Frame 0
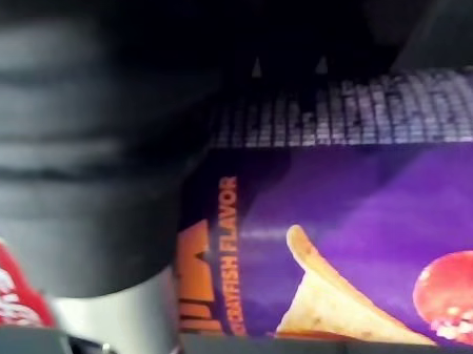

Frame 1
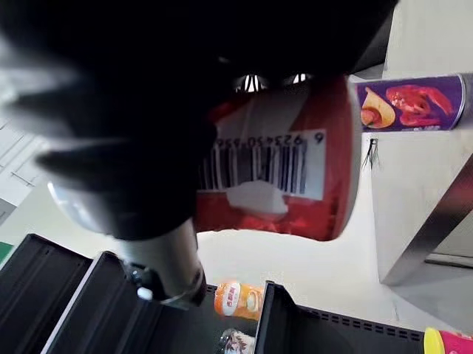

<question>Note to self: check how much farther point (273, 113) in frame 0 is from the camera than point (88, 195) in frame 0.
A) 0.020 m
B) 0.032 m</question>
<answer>B</answer>
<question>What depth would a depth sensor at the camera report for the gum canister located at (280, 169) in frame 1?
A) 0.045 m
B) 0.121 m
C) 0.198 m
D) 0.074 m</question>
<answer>D</answer>
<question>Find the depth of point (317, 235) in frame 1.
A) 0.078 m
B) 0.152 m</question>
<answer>A</answer>
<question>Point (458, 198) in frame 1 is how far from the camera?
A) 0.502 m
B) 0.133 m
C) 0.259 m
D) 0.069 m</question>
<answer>C</answer>
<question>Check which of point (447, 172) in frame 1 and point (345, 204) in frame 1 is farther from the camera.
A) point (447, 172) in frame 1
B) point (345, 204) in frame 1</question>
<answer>A</answer>
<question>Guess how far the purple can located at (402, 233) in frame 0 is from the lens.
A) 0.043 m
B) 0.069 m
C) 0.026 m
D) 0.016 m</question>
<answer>B</answer>
